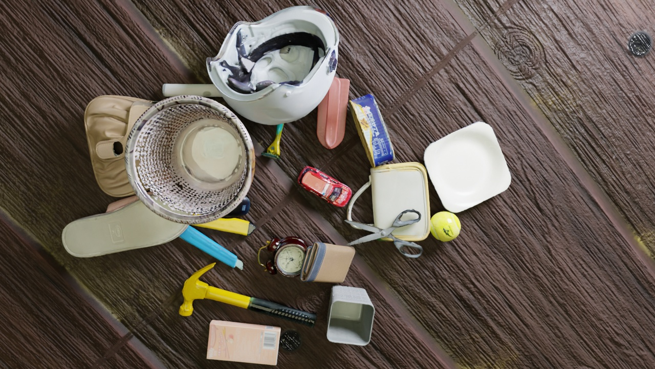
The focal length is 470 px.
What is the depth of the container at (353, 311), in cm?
100.4
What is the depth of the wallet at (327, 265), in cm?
100.1
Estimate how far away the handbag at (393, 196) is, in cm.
101.0
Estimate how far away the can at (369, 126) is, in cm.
97.1
